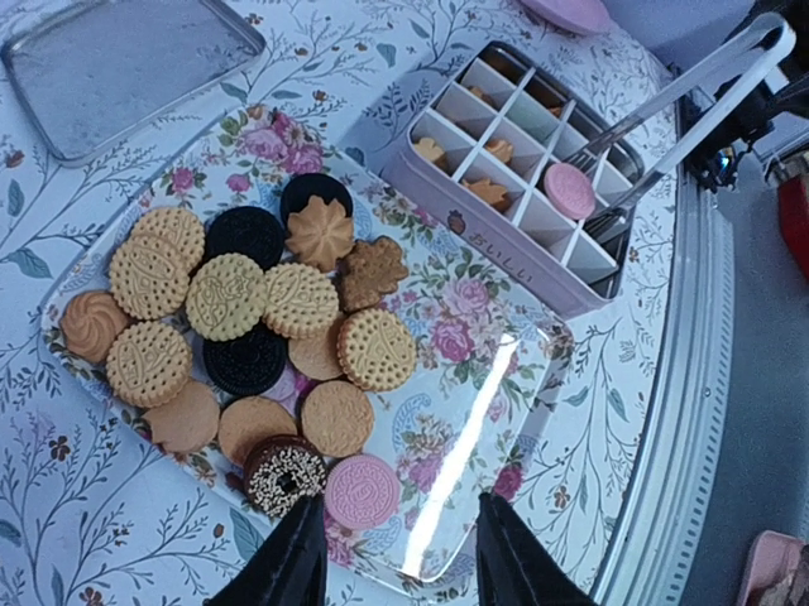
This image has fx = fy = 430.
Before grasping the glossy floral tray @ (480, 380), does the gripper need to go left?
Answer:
nope
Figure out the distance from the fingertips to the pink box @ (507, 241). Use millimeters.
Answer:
205 mm in a straight line.
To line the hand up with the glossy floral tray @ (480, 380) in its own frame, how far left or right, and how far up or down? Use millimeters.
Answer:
It's 52 mm right and 81 mm down.
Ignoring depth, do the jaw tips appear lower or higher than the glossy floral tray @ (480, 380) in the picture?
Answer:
In the picture, the jaw tips appear lower than the glossy floral tray @ (480, 380).
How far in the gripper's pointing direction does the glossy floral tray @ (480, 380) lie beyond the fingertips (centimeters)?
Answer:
Approximately 16.4 cm.
